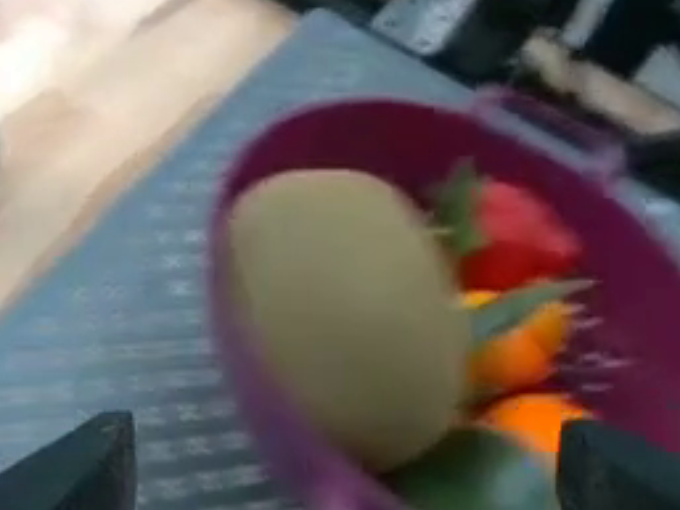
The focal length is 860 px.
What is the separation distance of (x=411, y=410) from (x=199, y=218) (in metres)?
0.145

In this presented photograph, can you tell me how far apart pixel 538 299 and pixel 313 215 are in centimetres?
7.1

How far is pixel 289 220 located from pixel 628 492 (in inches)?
4.29

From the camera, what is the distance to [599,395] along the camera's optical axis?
26.1cm

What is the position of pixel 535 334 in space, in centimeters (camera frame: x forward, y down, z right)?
(22.8, 2.1, 5.1)

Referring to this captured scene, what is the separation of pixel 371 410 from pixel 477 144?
12.7 centimetres

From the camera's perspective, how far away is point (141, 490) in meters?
0.219

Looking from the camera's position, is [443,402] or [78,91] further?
[78,91]

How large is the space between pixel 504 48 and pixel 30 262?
0.413 m

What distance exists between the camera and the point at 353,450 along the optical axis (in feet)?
0.561

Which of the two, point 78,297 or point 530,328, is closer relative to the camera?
point 530,328

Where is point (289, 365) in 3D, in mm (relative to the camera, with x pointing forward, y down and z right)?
(171, 22, -10)

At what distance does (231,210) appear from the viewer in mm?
202

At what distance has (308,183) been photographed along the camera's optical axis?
194 millimetres

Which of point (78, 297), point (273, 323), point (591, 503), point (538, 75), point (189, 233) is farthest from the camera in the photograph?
point (538, 75)

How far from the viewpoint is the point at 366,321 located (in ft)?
0.567

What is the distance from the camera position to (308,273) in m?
0.177

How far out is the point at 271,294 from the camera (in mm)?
177

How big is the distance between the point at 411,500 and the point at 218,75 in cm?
47.8

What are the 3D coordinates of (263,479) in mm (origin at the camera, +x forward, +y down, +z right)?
(236, 63, -22)

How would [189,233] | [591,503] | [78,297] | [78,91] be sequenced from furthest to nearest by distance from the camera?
[78,91], [189,233], [78,297], [591,503]

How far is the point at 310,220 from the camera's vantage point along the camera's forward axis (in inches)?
7.31

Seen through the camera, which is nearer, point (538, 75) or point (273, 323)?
point (273, 323)
